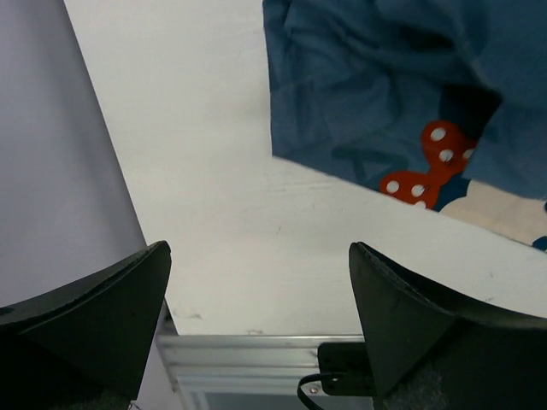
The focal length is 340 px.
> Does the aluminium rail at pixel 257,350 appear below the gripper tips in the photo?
Yes.
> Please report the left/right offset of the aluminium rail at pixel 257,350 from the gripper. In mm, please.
11 mm left.
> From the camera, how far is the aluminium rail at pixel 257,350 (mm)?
Approximately 379 mm.
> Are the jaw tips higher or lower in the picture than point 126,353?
Higher.
